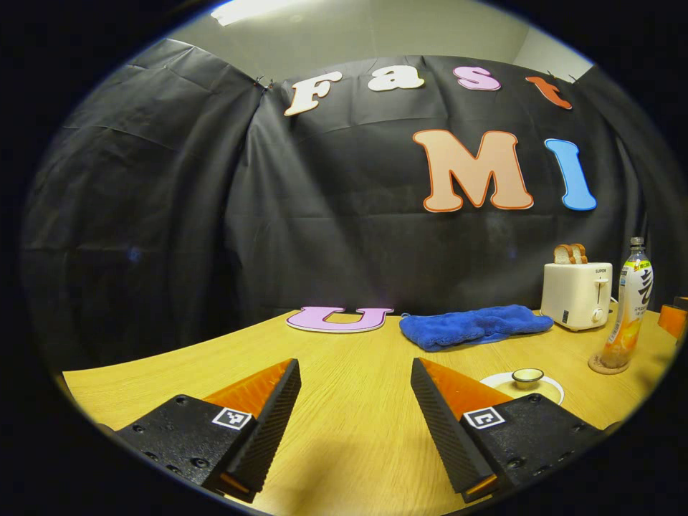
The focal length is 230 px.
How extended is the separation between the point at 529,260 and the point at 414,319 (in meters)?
0.554

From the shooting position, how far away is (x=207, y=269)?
906 mm

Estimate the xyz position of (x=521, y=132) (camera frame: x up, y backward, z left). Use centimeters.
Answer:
(64.0, -63.0, -76.2)

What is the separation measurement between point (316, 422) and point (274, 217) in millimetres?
908

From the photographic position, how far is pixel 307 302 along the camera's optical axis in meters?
0.909

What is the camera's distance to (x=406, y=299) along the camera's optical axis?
0.801 metres

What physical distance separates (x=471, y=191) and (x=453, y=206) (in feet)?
0.322

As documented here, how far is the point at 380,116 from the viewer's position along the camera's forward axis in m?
0.822

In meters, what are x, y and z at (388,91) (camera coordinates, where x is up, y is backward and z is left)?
(0.908, -0.809, -0.195)

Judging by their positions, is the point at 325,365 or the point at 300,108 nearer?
the point at 325,365

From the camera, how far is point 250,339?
492 millimetres

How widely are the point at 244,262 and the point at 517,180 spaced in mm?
1212

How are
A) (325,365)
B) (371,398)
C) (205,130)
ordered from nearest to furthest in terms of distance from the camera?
1. (371,398)
2. (325,365)
3. (205,130)

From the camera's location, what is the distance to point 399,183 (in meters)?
0.803

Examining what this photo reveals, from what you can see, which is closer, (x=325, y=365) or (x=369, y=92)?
(x=325, y=365)

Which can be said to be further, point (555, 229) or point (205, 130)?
point (205, 130)

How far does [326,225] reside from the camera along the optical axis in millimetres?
897

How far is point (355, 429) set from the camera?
0.590 ft

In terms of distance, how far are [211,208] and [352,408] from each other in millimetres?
1053

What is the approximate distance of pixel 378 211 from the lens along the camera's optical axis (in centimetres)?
83.0

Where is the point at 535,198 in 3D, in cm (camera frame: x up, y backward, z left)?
(26.9, -63.4, -73.8)

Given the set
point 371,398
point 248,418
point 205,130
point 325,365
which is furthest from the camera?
point 205,130

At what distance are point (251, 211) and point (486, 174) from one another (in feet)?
3.328
